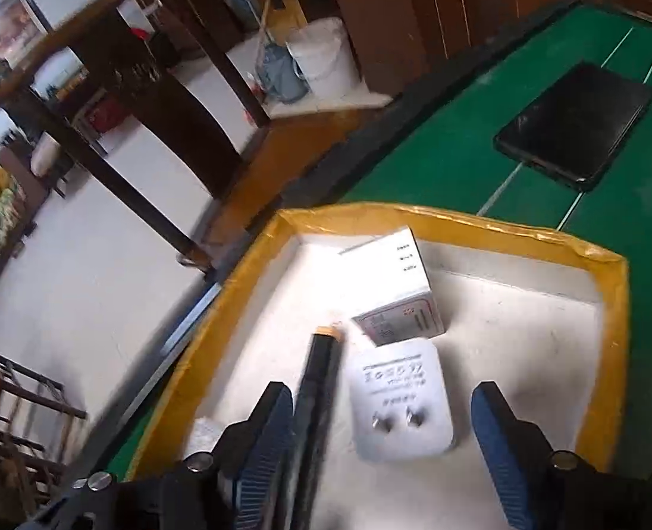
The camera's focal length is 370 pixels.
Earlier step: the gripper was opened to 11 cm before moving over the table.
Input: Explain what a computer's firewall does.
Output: A firewall monitors network traffic and blocks connections that its rules don't allow.
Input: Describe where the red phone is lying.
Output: The phone is black, and it's on the green tabletop.
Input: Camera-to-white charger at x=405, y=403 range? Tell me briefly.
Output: Roughly 13.7 cm.
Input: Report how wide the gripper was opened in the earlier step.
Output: The gripper was opened to 11 cm.
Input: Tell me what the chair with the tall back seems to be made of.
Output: Dark brown wood
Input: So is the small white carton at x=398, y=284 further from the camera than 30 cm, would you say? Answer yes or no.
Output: no
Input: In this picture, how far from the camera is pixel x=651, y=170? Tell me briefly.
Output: 16.7 cm or so.
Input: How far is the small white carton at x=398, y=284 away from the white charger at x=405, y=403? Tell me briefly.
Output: About 4.8 cm apart.
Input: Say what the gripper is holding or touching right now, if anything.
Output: The gripper doesn't appear to be holding anything, as its jaws are open.
